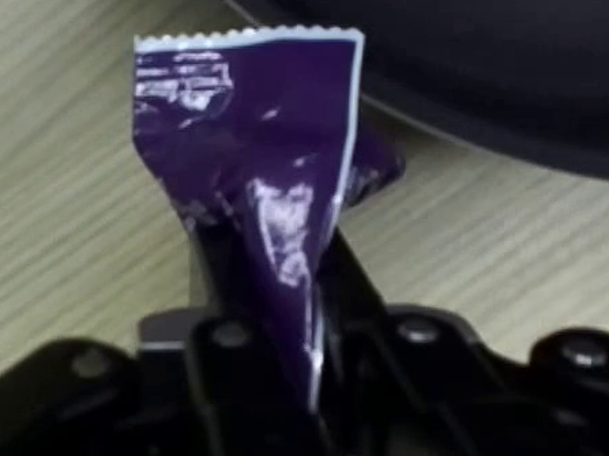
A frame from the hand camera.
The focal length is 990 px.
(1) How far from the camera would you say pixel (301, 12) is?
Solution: Approximately 0.235 m
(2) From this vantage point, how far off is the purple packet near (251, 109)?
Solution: Approximately 0.157 m
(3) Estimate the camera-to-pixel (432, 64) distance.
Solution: Approximately 0.246 m
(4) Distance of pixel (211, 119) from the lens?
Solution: Approximately 0.158 m
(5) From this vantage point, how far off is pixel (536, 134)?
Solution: Approximately 0.199 m
